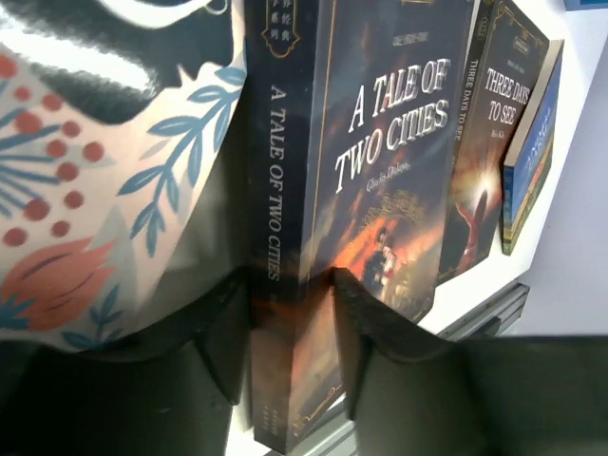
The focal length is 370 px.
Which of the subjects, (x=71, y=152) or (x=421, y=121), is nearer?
(x=71, y=152)

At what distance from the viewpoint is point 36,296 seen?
0.063 metres

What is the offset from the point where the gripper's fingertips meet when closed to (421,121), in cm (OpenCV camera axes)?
(5.5, -6.4, 1.0)

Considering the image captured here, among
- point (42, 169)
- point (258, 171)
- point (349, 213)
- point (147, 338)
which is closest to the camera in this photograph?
point (42, 169)

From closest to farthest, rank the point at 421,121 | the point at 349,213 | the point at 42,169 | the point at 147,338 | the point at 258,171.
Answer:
the point at 42,169, the point at 147,338, the point at 258,171, the point at 349,213, the point at 421,121

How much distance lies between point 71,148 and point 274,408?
0.446 feet

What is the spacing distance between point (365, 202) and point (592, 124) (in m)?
0.699

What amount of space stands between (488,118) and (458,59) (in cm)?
12.5

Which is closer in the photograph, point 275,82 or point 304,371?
point 275,82

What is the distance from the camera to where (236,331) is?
114mm

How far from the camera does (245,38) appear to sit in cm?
8.4

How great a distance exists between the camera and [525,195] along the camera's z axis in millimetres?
420

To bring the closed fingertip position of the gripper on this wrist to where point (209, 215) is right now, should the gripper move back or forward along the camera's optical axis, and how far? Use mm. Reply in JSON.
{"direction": "back", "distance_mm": 24}

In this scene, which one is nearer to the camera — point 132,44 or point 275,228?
point 132,44

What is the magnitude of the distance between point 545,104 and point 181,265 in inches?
14.76

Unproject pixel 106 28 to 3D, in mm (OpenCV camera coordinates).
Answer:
(-33, -34, 60)

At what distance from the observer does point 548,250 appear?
68.7cm

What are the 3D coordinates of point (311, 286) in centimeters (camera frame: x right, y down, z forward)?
(0.2, 1.8, 12.7)

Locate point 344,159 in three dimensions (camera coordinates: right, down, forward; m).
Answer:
(0.012, -0.023, 0.115)

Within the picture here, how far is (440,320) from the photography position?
36.3 centimetres

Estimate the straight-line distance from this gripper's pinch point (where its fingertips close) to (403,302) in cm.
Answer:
9.8

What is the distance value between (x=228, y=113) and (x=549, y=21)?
39.1 cm

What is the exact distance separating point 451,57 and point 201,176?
13.5cm

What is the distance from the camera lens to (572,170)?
0.653 meters

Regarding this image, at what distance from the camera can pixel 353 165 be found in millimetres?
122

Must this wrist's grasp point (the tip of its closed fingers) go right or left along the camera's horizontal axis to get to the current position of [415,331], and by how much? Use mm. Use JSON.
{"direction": "right", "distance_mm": 30}

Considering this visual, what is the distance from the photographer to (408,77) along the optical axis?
5.26 inches
